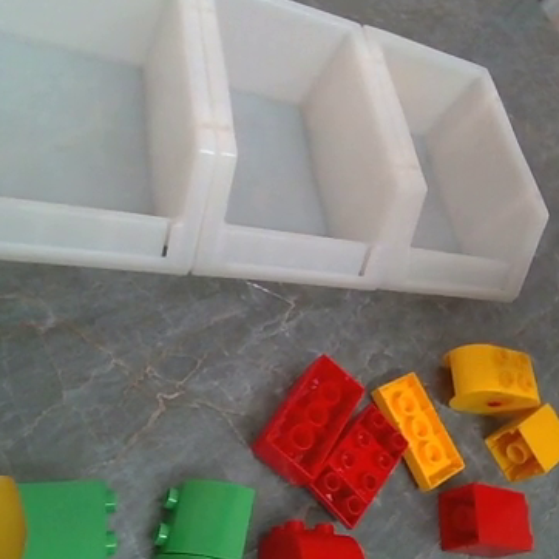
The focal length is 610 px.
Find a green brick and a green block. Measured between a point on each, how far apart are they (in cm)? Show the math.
Green brick: at (207, 513), depth ≈ 26.4 cm
Green block: at (70, 536), depth ≈ 23.0 cm
Offset in the image plane ≈ 4.7 cm
Depth offset = 26.4 - 23.0 = 3.4 cm
Distance = sqrt(offset in the image plane^2 + depth offset^2) = sqrt(4.7^2 + 3.4^2) = 5.8 cm
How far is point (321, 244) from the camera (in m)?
0.35
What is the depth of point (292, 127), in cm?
45.0
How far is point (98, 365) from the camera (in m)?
0.30
